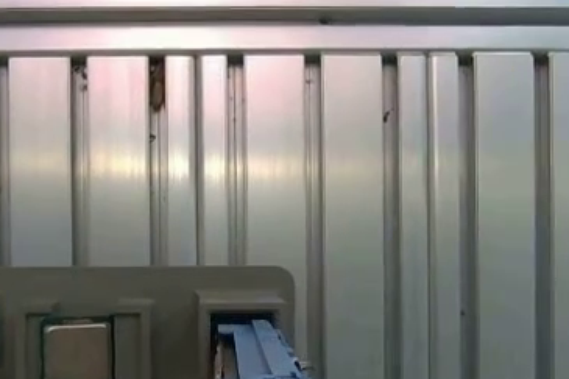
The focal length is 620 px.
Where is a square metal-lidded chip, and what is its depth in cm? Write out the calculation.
Position in the image: (77, 348)
Edge pixels: (42, 354), (111, 354)
Apparent span = 111 − 42 = 69 px
True span ≈ 3.2 cm
Distance = focal length × true span ÷ apparent span = 620 × 3.2 ÷ 69 = 28.8 cm
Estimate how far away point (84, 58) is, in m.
0.32
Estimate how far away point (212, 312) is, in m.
0.28
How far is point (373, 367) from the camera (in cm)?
32.0
